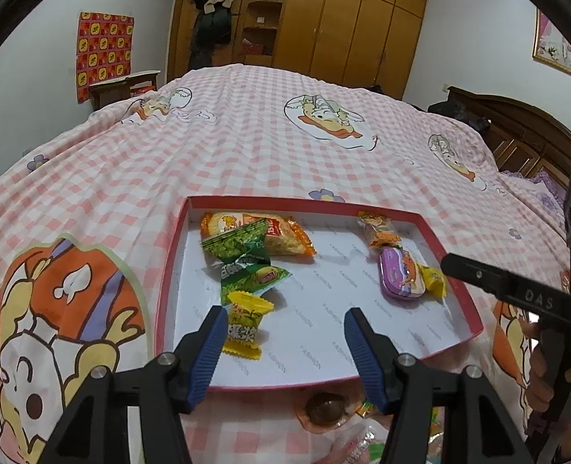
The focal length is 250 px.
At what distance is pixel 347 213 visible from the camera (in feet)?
0.883

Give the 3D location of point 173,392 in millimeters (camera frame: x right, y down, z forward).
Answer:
(-36, 50, 58)

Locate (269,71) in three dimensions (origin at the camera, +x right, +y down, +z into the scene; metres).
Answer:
(-0.061, -0.642, 0.815)

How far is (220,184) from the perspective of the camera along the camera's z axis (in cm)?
30.4

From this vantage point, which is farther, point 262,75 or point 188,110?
point 262,75

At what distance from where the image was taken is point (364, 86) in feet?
8.024

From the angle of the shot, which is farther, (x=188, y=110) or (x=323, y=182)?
(x=188, y=110)

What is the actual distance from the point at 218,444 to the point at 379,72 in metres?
3.226

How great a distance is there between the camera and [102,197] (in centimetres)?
24.1

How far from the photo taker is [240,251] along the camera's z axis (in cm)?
18.5

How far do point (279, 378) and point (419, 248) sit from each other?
23.3cm

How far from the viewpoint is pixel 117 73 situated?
151.9cm

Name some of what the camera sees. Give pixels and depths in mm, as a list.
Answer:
- red-rimmed tray [460,291]: 208 mm

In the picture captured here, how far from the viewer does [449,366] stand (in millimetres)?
169

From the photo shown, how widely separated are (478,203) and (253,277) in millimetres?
664

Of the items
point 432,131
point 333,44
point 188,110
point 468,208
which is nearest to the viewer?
point 468,208

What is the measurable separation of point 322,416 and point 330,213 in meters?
0.201

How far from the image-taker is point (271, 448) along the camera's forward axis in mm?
112
